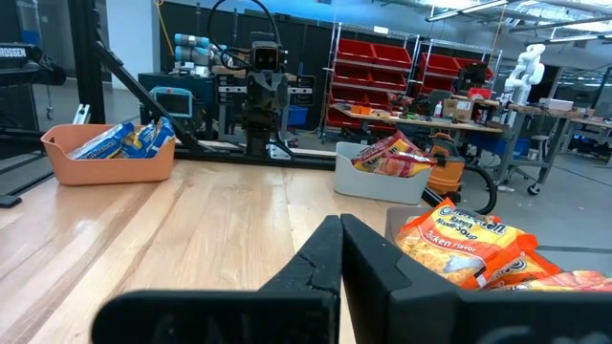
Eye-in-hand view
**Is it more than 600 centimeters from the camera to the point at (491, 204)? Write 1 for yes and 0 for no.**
0

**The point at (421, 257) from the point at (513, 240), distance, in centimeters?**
9.0 centimeters

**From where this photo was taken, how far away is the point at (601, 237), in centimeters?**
264.7 centimeters

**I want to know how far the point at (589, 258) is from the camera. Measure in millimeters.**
2255 millimeters

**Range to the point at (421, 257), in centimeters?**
33.3 centimeters

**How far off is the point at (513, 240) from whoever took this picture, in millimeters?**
303 millimeters

